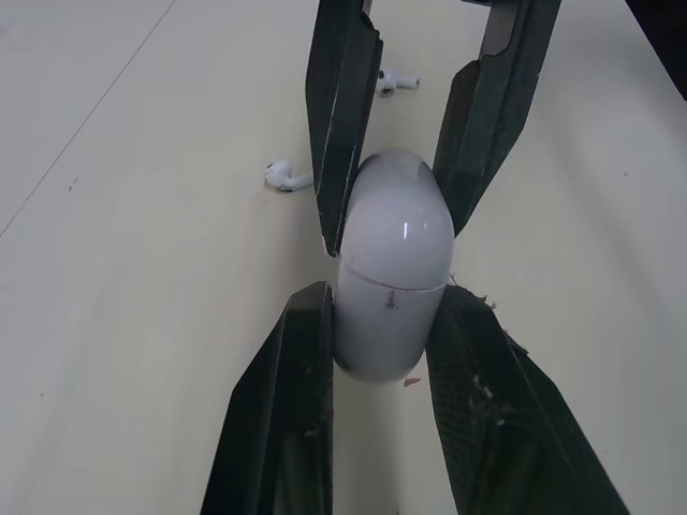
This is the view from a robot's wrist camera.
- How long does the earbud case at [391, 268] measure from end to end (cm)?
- That's around 5.2 cm.
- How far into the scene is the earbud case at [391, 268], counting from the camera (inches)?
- Its depth is about 2.9 in.
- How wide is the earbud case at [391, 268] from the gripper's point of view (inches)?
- It's about 0.8 in across.
